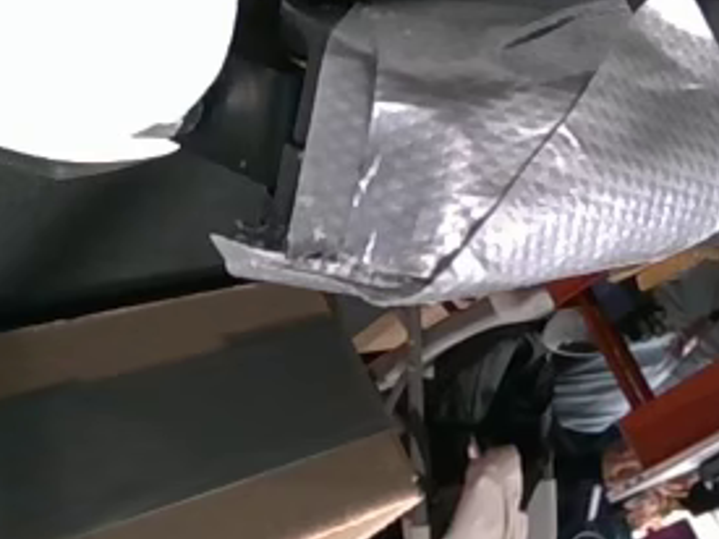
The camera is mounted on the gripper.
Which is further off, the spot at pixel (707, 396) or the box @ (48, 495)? the spot at pixel (707, 396)
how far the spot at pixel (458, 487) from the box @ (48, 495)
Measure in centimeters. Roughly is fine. ~182 cm
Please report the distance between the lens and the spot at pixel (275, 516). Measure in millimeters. The camera is 377 mm from the spot at pixel (275, 516).
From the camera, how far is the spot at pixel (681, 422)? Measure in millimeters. Somewhere near 1654 mm.
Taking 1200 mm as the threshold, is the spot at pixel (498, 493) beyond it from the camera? Yes
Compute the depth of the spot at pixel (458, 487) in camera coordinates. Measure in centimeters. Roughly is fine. I'd say 209 cm.
